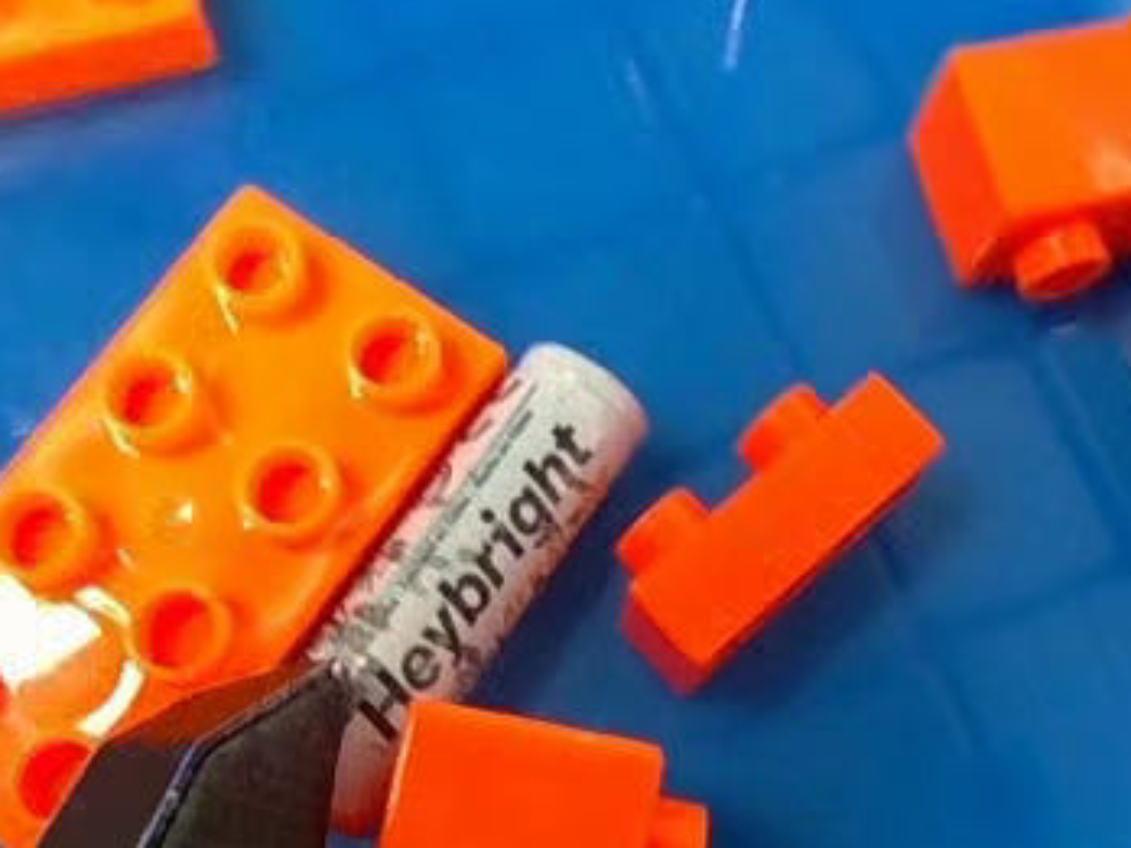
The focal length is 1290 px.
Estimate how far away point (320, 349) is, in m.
0.111
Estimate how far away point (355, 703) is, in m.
0.102
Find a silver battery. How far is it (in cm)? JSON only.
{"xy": [479, 544], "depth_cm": 10.7}
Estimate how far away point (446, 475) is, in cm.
11.0
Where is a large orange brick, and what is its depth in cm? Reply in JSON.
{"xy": [170, 524], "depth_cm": 10.6}
